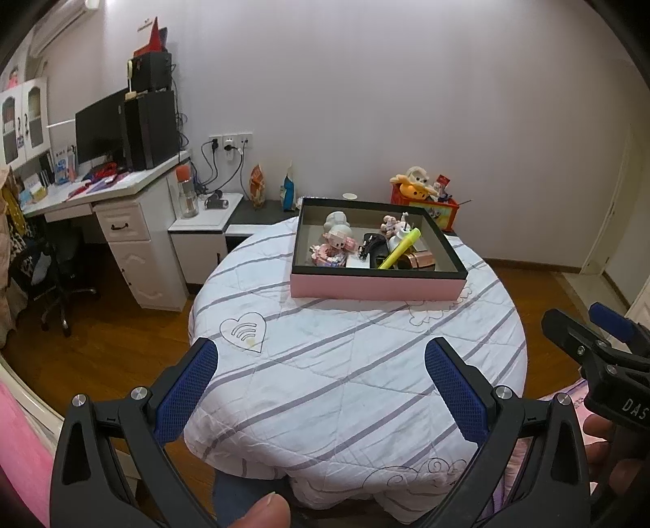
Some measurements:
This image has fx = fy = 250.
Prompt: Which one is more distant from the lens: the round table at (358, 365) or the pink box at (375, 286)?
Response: That's the pink box.

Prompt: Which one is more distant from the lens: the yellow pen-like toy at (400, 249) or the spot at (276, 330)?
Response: That's the yellow pen-like toy at (400, 249).

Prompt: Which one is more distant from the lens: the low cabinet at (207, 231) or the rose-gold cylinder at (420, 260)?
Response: That's the low cabinet.

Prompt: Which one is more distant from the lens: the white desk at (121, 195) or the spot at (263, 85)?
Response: That's the spot at (263, 85).

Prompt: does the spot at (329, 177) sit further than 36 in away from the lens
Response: yes

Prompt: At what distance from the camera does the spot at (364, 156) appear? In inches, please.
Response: That's 48.8 in.

